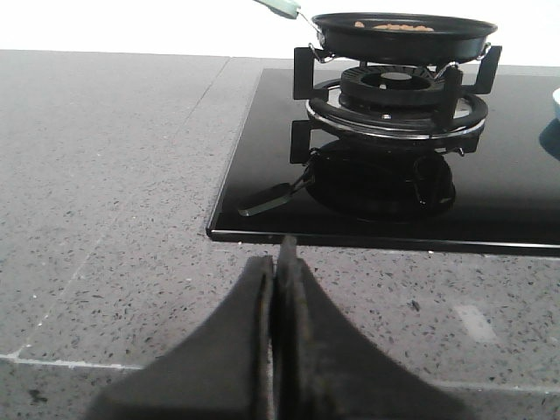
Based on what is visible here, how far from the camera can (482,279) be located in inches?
8.70

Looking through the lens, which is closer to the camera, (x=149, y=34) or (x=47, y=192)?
(x=47, y=192)

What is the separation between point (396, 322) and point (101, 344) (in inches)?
4.99

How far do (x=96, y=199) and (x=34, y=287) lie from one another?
0.280ft

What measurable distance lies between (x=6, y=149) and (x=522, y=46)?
709 mm

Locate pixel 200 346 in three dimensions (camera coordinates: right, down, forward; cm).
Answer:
(-1.3, 2.6, 7.3)

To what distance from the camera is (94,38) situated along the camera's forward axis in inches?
27.11

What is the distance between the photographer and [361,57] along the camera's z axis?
0.360 m

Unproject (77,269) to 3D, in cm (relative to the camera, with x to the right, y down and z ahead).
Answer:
(-10.4, 4.0, 22.1)

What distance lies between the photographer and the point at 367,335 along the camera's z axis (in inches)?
7.27

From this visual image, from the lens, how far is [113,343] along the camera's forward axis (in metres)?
0.180

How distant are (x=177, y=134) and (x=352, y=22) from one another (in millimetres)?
228

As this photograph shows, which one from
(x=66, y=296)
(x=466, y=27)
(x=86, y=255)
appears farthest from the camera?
(x=466, y=27)

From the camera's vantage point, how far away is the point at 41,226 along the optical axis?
0.255 m

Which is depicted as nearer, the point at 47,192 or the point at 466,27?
the point at 47,192

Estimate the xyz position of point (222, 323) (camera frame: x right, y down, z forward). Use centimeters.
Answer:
(-1.1, 2.5, 8.2)

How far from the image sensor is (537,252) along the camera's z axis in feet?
0.790

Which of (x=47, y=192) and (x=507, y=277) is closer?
(x=507, y=277)

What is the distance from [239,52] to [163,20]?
12.5cm

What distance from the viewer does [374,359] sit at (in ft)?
0.234

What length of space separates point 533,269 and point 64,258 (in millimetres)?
248

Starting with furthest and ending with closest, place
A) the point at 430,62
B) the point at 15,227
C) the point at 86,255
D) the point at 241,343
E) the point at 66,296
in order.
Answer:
1. the point at 430,62
2. the point at 15,227
3. the point at 86,255
4. the point at 66,296
5. the point at 241,343

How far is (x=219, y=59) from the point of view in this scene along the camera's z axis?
0.681 m
